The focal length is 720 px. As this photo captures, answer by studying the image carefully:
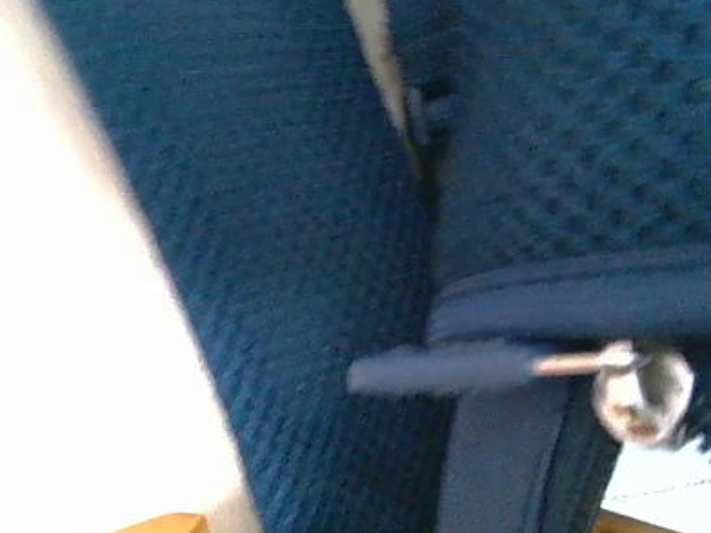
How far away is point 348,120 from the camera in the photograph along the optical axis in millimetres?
121

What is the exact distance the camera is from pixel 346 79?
12.2 centimetres

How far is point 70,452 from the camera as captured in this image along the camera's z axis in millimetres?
130

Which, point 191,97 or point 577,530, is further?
point 191,97

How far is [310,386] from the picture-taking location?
11.7 cm

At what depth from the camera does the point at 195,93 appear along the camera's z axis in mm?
116

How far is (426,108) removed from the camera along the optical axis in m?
0.12

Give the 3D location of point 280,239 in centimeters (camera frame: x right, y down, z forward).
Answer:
(-1.2, -0.4, 11.7)

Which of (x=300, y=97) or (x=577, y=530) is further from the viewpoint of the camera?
(x=300, y=97)

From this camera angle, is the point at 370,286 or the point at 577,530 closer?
the point at 577,530

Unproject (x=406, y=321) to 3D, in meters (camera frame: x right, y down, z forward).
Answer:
(0.009, 0.009, 0.121)

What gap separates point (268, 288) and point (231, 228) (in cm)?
1.1

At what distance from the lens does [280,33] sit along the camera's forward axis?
11.9 cm

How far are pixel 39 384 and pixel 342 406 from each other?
2.18 inches

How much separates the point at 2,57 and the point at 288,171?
53 mm

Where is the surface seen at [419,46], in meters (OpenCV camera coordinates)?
(0.011, -0.037, 0.122)

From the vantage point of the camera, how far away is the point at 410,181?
124mm

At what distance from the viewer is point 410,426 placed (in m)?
0.12

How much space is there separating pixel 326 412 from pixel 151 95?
58 mm

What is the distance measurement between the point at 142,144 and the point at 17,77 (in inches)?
1.11
